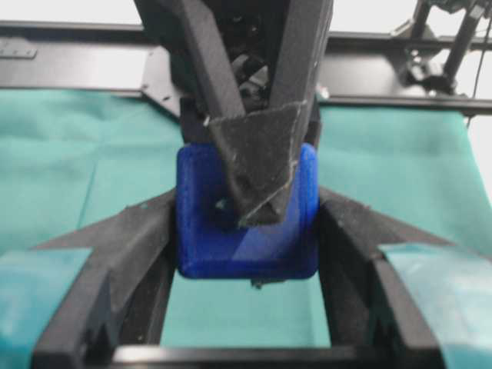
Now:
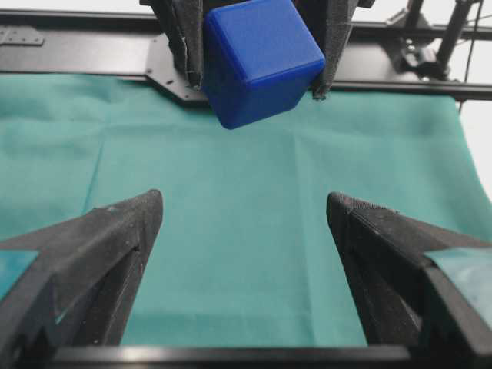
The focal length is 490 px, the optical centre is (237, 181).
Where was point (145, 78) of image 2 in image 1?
[141, 94]
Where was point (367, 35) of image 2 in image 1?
[371, 47]
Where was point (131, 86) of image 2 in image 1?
[125, 102]
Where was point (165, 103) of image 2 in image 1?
[162, 120]
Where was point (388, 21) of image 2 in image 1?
[393, 32]
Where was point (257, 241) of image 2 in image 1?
hidden
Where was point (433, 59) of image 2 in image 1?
[440, 72]
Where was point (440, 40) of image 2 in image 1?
[447, 52]
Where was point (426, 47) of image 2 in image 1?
[432, 59]
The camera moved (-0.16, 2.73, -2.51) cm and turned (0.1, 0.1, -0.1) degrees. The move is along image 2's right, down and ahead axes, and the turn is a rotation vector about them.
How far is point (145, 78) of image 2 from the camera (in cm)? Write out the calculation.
Match in image 1: (141, 94)
Lens distortion: small
Corrected for the turn = (141, 94) rotated by (-0.1, -0.1, 0.1) degrees = (140, 95)
Parallax in y = 95 − 78 = 17 px
Pixels from centre = 95 − 181 = -86 px
Depth = (focal length × move down − pixels from centre × move ahead) ÷ parallax = (490 × 2.73 − (-86) × (-2.51)) ÷ 17 = (1337.7 − 215.86) ÷ 17 = 1121.84 ÷ 17 = 66.0 cm
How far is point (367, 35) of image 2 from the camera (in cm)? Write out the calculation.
Match in image 1: (371, 47)
Lens distortion: small
Corrected for the turn = (371, 47) rotated by (-0.1, -0.1, 0.1) degrees = (370, 48)
Parallax in y = 48 − 35 = 13 px
Pixels from centre = 48 − 181 = -133 px
Depth = (focal length × move down − pixels from centre × move ahead) ÷ parallax = (490 × 2.73 − (-133) × (-2.51)) ÷ 13 = (1337.7 − 333.83) ÷ 13 = 1003.87 ÷ 13 = 77.2 cm
